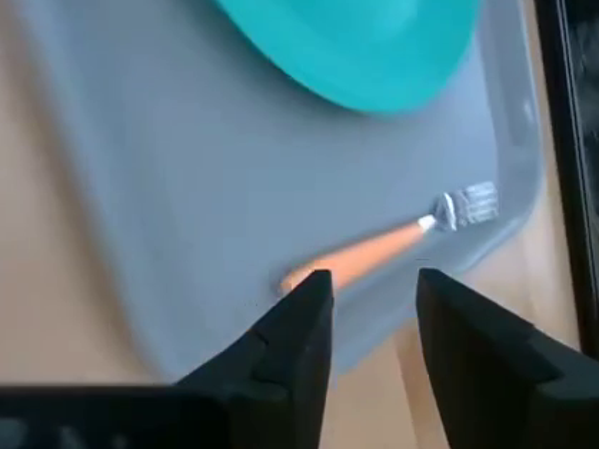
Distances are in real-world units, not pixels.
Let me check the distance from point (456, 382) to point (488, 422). 1.2 centimetres
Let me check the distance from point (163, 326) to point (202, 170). 6.9 centimetres
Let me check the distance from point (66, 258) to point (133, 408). 16.0 centimetres
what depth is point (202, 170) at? 21.2 centimetres
